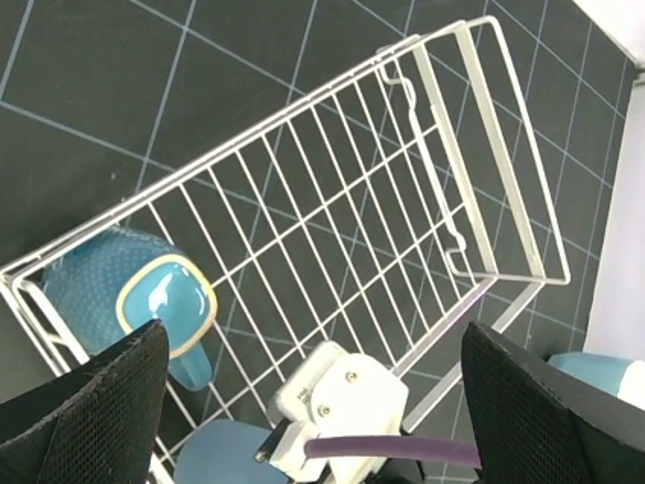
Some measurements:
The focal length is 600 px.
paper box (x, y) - not found
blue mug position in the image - (134, 303)
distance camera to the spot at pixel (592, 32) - 824 mm
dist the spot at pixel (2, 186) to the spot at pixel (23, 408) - 347 mm
